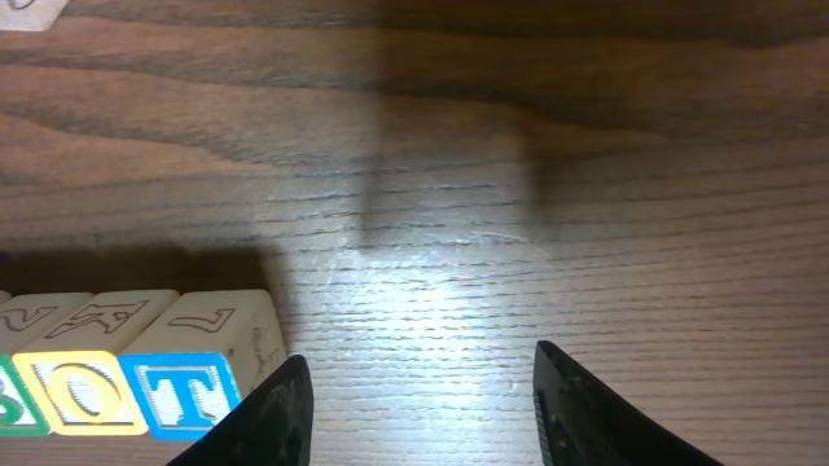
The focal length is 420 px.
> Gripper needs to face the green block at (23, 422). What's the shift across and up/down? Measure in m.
0.110 m to the left / 0.028 m down
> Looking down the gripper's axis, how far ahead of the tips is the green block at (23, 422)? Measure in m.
0.013 m
